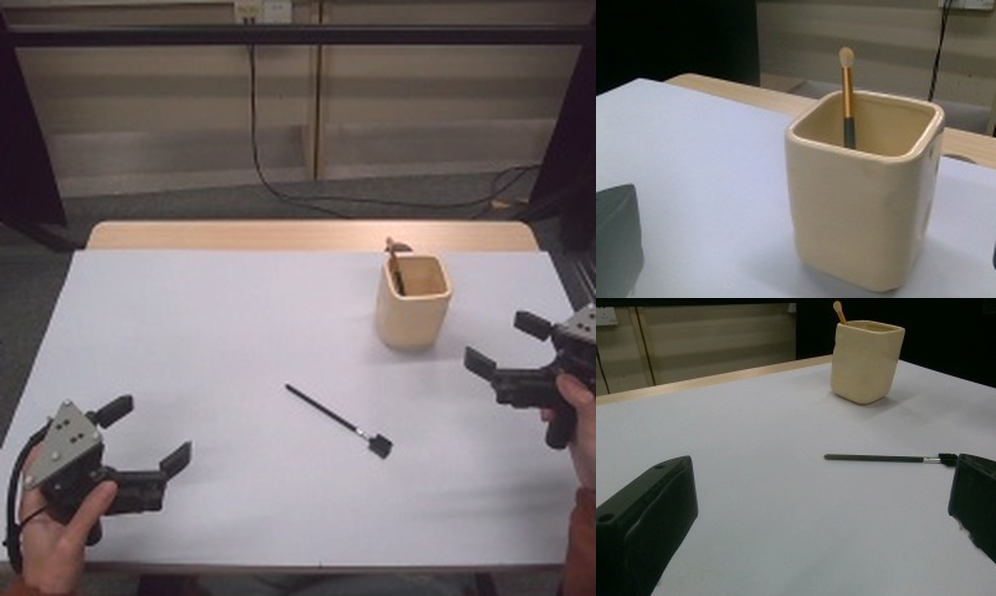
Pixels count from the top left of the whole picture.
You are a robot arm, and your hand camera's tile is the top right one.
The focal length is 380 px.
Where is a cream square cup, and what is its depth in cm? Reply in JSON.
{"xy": [862, 194], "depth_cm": 20.7}
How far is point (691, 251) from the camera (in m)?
0.30
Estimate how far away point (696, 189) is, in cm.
37.7
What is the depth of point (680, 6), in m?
1.19
